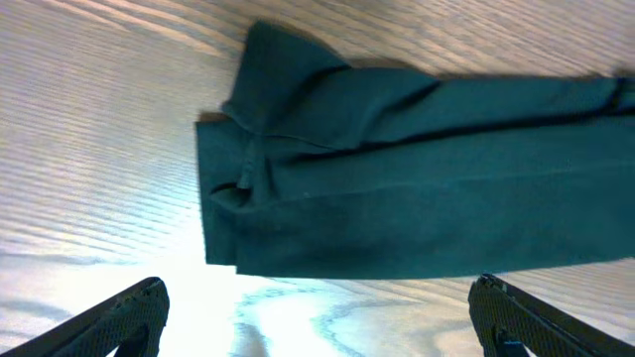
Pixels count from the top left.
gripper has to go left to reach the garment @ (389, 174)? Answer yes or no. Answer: no
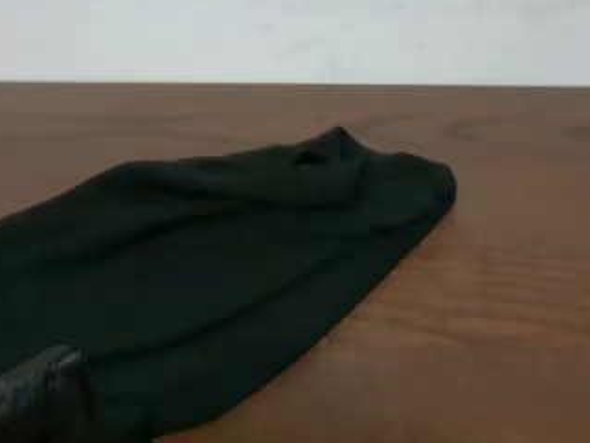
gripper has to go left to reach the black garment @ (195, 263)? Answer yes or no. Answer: yes
